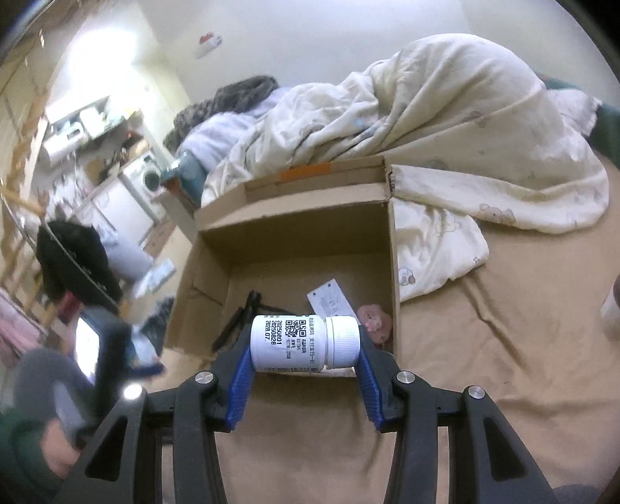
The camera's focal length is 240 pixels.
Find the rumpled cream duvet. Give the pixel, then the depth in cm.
(447,126), 35.3cm

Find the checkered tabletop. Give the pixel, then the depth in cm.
no checkered tabletop visible

